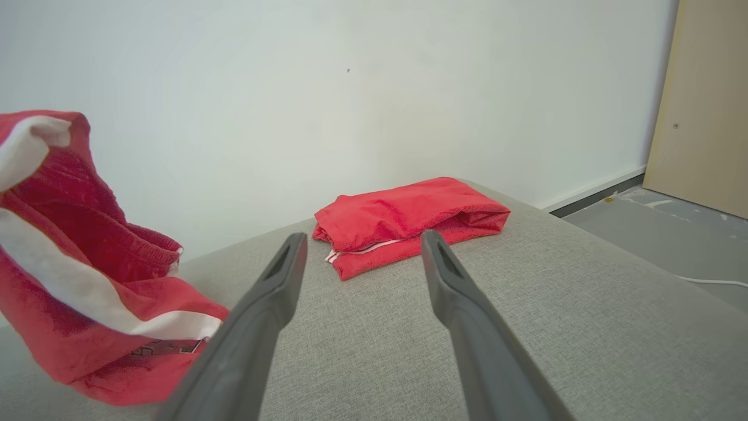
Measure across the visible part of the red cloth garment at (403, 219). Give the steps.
Real size ≈ 18.3 cm
Endpoints: (328, 242), (483, 195)
Size in pixels = √((483 − 328)² + (242 − 195)²) = 162 px
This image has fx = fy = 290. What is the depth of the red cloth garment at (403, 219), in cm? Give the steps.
Distance from the camera = focal length × real size / size in pixels = 290 × 18.3 / 162 = 32.8 cm
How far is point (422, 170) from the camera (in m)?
0.648
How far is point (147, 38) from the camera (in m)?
0.431
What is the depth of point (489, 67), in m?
0.599
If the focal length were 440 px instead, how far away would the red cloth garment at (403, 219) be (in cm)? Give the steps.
Distance from the camera = focal length × real size / size in pixels = 440 × 18.3 / 162 = 49.7 cm
